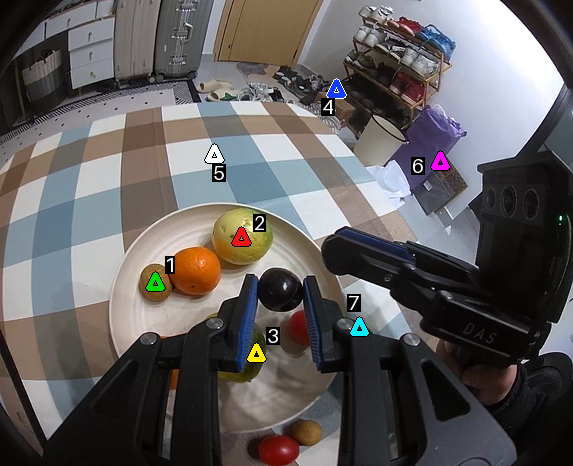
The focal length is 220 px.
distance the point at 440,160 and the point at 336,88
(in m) Best guess: 0.948 m.
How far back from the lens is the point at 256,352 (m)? 0.123 m, roughly.
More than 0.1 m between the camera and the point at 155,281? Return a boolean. true
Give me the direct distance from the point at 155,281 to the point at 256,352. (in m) Close to 0.089 m.
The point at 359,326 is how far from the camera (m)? Depth: 0.078 m.
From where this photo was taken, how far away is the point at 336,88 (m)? The camera is 1.434 m from the point at 336,88.
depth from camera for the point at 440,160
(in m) 1.031 m.
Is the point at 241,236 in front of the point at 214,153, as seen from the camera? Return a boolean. true
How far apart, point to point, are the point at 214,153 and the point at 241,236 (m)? Somewhere around 0.163 m.
